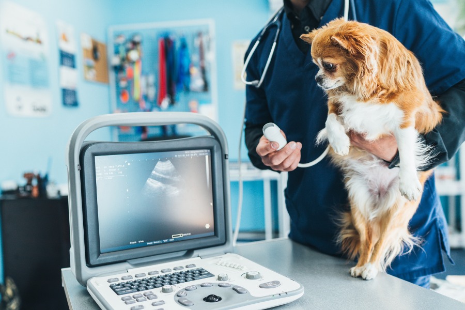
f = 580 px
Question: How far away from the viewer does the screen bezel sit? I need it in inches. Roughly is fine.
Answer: 45

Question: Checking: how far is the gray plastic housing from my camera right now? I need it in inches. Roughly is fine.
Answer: 42

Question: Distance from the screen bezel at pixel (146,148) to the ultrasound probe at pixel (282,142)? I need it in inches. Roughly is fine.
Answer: 11

